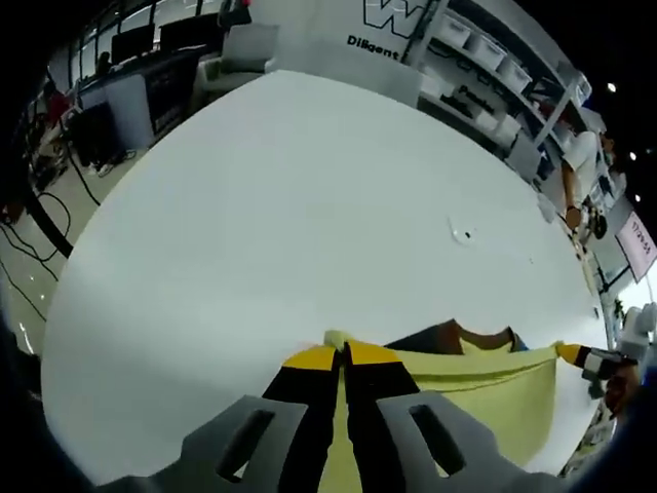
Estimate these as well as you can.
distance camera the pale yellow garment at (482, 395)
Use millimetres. Maybe 137 millimetres.
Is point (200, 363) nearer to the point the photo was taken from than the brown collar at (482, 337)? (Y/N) Y
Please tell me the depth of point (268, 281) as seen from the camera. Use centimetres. The depth is 16.7 centimetres.
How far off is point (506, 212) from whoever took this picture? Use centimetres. It's 38.6 centimetres away.
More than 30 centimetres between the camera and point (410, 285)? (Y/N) N
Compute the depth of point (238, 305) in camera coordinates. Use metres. About 0.149 metres from the camera.
